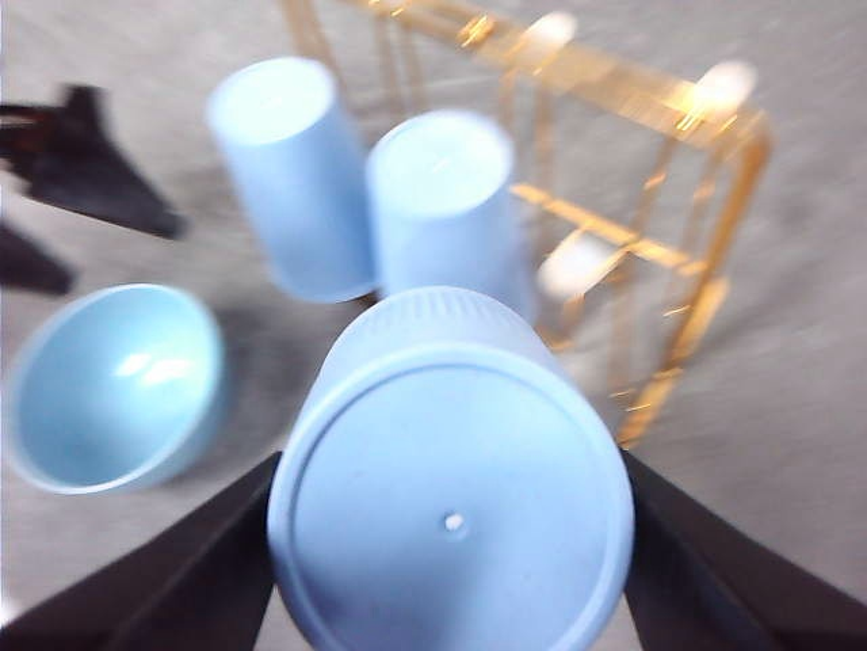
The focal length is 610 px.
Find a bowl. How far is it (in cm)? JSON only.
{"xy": [115, 403], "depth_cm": 37.3}
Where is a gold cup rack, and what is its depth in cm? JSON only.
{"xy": [667, 105], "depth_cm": 20.5}
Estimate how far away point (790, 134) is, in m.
0.402
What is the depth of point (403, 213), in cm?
23.7
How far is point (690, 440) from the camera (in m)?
0.322
